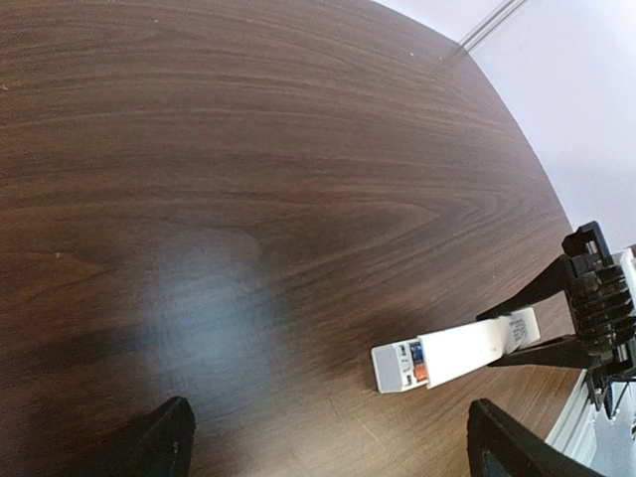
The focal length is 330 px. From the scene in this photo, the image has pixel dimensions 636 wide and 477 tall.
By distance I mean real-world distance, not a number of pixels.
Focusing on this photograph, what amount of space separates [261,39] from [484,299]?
1.068ft

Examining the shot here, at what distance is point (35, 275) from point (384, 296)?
0.210 meters

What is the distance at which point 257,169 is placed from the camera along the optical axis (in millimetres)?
212

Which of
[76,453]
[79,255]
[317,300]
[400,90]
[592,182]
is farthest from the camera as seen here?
[592,182]

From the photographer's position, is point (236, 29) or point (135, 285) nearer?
point (135, 285)

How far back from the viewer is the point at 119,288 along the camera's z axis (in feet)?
0.465

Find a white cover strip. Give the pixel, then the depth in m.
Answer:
(478, 346), 0.185 m

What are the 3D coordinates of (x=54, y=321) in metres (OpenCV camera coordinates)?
(-0.127, 0.034, 0.118)

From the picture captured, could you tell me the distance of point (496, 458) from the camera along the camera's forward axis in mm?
73

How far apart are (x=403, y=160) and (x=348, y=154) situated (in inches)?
2.69

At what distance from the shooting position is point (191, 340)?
151 mm

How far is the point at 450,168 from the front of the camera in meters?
0.349

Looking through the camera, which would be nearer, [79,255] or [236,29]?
[79,255]

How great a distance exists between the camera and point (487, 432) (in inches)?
3.06

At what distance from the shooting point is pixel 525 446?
0.060 metres

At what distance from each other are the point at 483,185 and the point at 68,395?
436 millimetres

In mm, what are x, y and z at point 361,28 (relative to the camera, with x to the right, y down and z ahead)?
(48, -306, 396)

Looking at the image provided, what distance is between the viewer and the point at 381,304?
0.726 ft
